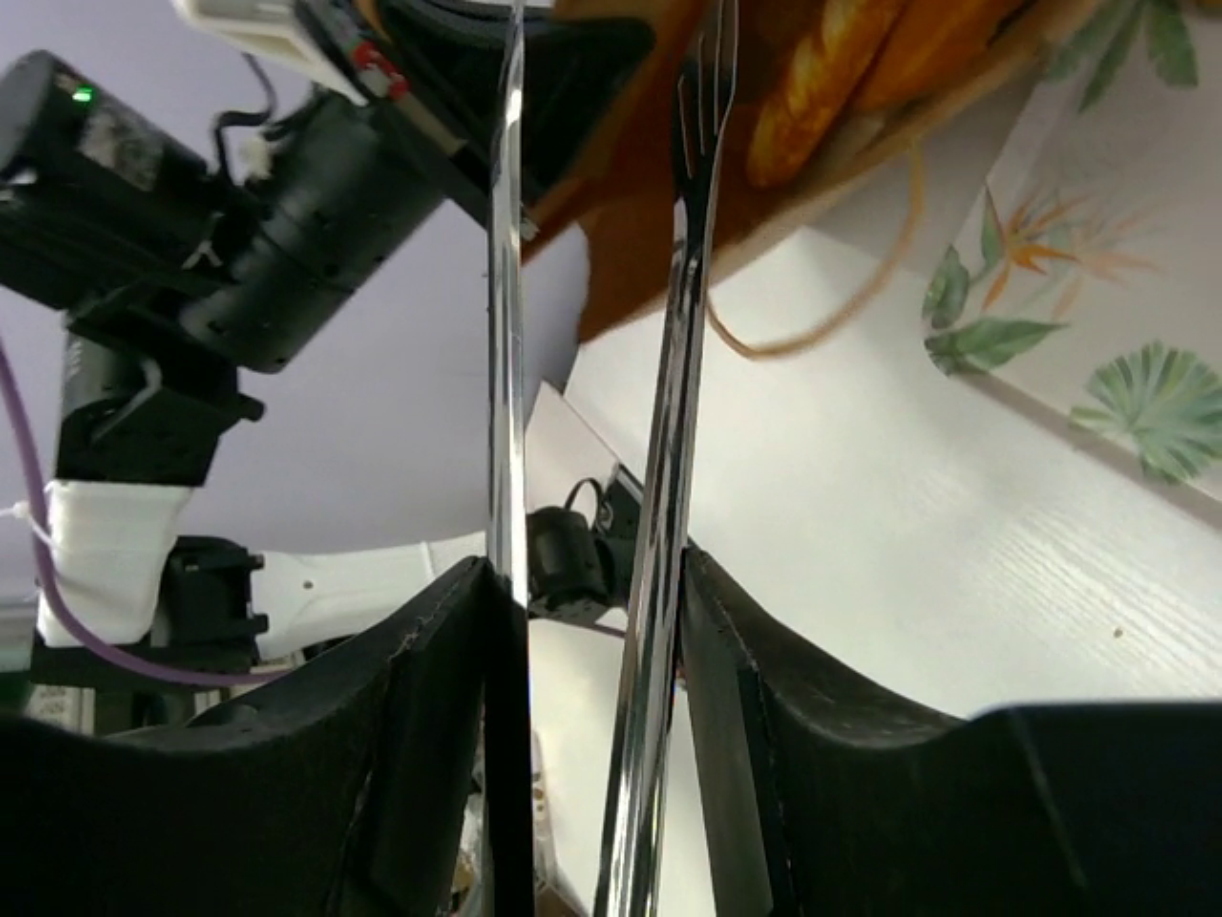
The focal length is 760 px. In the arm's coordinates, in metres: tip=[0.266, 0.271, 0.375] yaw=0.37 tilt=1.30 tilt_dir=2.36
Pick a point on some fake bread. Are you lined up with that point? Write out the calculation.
Fake bread: at (825, 67)
Going straight down, the gripper lands at: (1220, 586)
Error right in the picture ≈ -0.075 m
Error up in the picture ≈ 0.248 m
Picture right, in the arm's axes = (cos(yaw), sin(yaw)) = (cos(0.37), sin(0.37)) = (0.932, 0.362)
Picture up, in the arm's axes = (-sin(yaw), cos(yaw)) = (-0.362, 0.932)
Move = error right × picture right + error up × picture up = -0.075 × (0.932, 0.362) + 0.248 × (-0.362, 0.932) = (-0.160, 0.204) m
Goal = tip + move = (0.266, 0.271) + (-0.160, 0.204) = (0.106, 0.475) m
Length of the move = √((-0.160)² + 0.204²) = 0.259 m
Lined up (within 0.02 m)? 0.259 ≥ 0.02, so no
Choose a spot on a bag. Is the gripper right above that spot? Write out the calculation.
Bag: at (902, 65)
Going straight down, the gripper lands at: (1220, 586)
Error right in the picture ≈ -0.057 m
Error up in the picture ≈ 0.253 m
Picture right, in the arm's axes = (cos(yaw), sin(yaw)) = (cos(0.37), sin(0.37)) = (0.932, 0.362)
Picture up, in the arm's axes = (-sin(yaw), cos(yaw)) = (-0.362, 0.932)
Move = error right × picture right + error up × picture up = -0.057 × (0.932, 0.362) + 0.253 × (-0.362, 0.932) = (-0.145, 0.215) m
Goal = tip + move = (0.266, 0.271) + (-0.145, 0.215) = (0.121, 0.486) m
Length of the move = √((-0.145)² + 0.215²) = 0.259 m
Lined up (within 0.02 m)? 0.259 ≥ 0.02, so no
